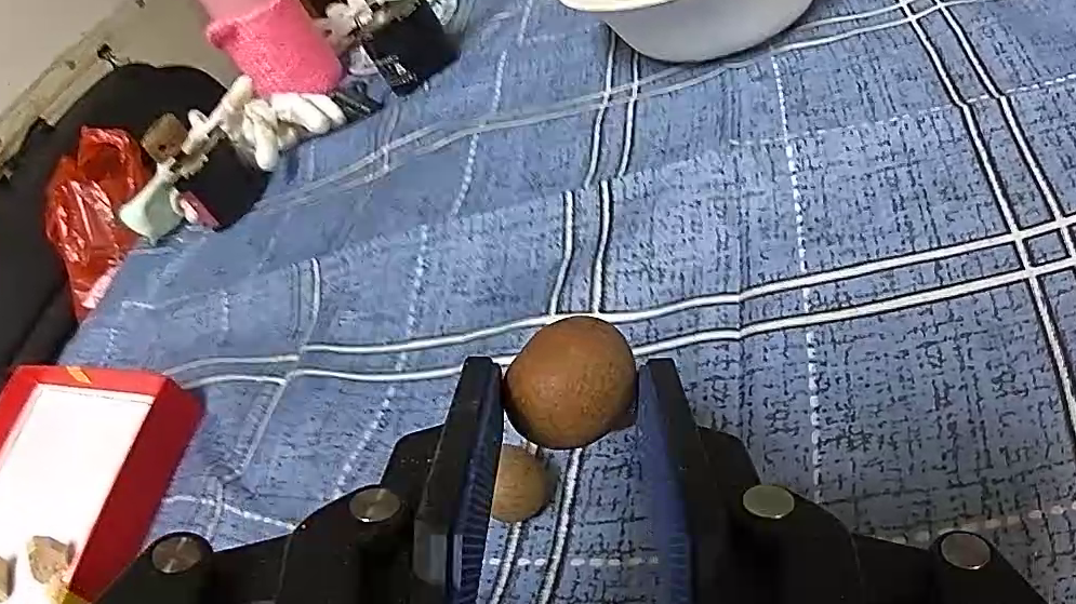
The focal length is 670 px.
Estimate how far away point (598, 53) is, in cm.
36.6
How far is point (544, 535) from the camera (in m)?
0.171
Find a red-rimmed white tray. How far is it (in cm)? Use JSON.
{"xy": [74, 455], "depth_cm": 31.0}
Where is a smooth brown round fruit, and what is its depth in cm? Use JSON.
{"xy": [573, 377], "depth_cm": 11.7}
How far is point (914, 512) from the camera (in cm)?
12.8
